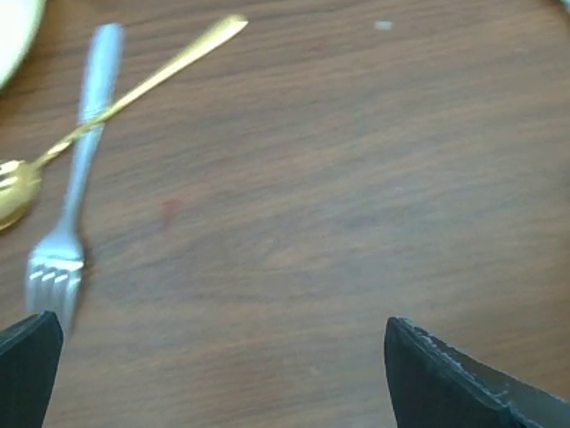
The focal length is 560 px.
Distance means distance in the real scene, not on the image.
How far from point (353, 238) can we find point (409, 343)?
0.700ft

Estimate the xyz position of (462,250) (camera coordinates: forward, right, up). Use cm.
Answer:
(34.4, 10.7, -2.2)

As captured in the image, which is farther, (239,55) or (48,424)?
(239,55)

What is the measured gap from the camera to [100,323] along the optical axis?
1.038 feet

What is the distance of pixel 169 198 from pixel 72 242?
6.1cm

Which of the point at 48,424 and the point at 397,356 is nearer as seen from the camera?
the point at 397,356

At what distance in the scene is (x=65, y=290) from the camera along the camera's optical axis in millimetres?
311

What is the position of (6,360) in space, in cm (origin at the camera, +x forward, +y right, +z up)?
(10.9, -5.7, -3.0)

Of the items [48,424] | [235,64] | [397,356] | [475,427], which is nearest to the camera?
[475,427]

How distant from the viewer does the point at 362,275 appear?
336 mm

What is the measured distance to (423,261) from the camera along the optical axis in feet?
1.12

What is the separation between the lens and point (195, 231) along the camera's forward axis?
330 millimetres

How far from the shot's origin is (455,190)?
13.76 inches

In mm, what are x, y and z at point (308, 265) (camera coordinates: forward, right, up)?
(334, 14, -31)

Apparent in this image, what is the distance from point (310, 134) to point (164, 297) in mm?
131

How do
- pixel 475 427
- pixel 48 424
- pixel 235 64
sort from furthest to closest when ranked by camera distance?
1. pixel 235 64
2. pixel 48 424
3. pixel 475 427

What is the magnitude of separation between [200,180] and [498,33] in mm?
212

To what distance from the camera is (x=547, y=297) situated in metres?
0.34

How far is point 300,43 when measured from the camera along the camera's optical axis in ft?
1.16

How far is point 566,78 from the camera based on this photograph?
0.37 metres

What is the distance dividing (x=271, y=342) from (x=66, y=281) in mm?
122

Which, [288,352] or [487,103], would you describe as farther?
[487,103]
